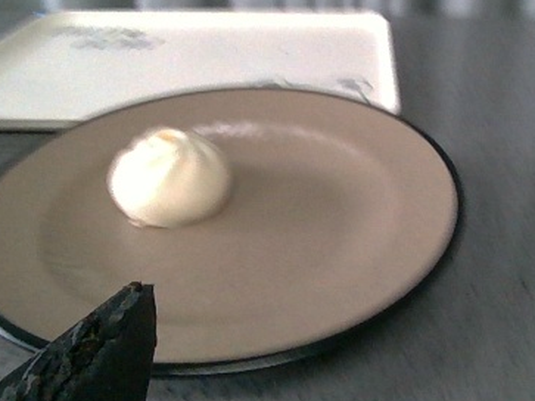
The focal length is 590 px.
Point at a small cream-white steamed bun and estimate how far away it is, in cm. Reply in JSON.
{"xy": [168, 177], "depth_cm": 27.4}
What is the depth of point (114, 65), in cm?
53.7
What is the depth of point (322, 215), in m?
0.298
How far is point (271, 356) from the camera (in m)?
0.189
